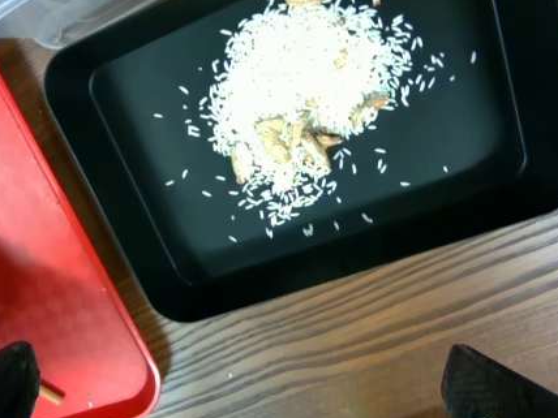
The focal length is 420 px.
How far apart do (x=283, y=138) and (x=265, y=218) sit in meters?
0.06

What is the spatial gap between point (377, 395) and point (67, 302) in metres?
0.26

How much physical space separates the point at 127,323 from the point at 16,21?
0.21 m

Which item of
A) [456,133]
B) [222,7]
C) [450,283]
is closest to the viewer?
[222,7]

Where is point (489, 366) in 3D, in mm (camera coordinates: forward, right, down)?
(83, 40, 30)

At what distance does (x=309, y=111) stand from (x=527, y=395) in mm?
215

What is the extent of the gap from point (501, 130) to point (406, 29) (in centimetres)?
8.8

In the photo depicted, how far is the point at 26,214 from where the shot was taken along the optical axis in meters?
0.30

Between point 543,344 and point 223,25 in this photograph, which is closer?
point 223,25

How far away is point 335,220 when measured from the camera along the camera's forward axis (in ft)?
0.97

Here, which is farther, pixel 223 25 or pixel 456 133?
pixel 456 133

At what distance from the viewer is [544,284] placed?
0.31m

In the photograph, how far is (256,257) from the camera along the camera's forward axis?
306 millimetres

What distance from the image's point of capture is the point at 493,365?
83mm

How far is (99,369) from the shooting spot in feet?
1.11

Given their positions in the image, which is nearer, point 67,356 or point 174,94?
point 174,94

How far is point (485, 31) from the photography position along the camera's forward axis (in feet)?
0.85

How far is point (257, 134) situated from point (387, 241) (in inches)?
4.41

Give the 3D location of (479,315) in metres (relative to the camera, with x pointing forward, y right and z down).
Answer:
(0.321, 0.145, 0.078)

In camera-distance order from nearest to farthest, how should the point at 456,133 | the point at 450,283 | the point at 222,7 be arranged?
the point at 222,7 < the point at 456,133 < the point at 450,283

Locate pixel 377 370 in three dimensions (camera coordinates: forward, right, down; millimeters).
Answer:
(336, 76, 126)

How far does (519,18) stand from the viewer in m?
0.25

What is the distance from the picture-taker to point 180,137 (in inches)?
10.90
